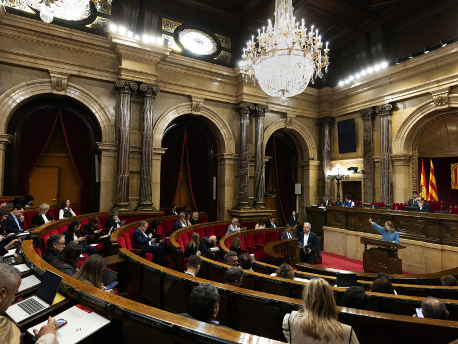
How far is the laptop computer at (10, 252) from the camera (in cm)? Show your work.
Edges: (12, 240), (12, 263)
Real size ~ 24.8 cm
Size in pixels = 263 - 240 = 23 px
Focal length ~ 290 px
Distance = focal length * real size / size in pixels = 290 * 24.8 / 23 = 312.7 cm
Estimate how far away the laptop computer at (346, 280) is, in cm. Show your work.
Edges: (336, 280), (357, 280)
Real size ~ 22.7 cm
Size in pixels = 357 - 336 = 21 px
Distance = focal length * real size / size in pixels = 290 * 22.7 / 21 = 313.5 cm
